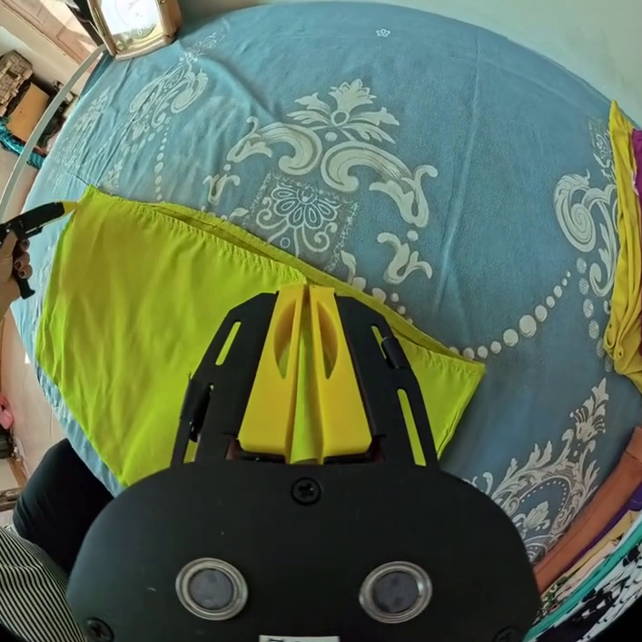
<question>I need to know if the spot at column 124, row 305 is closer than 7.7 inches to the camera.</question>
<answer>no</answer>
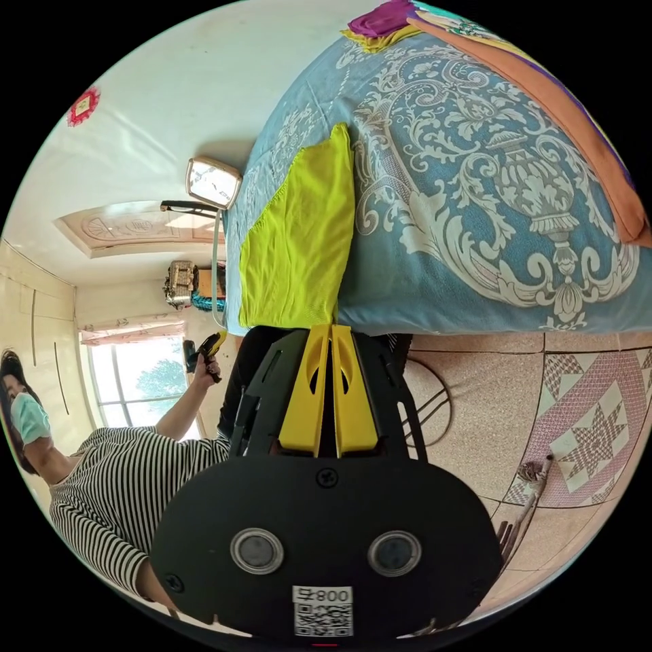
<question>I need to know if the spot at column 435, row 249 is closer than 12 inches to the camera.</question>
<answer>yes</answer>
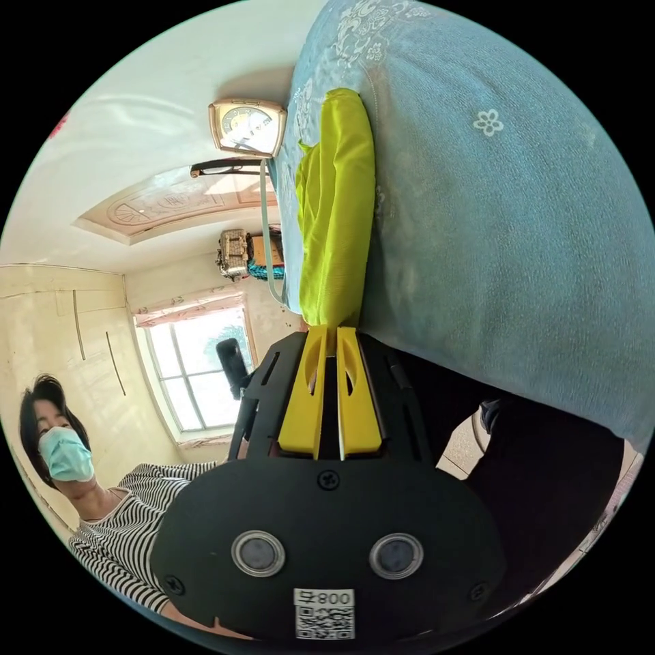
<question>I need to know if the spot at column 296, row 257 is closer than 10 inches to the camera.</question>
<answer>no</answer>
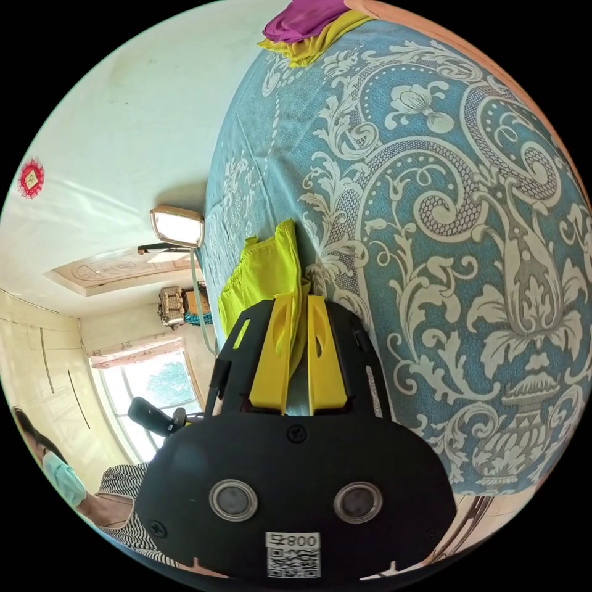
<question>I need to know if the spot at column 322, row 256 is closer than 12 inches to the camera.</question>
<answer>yes</answer>
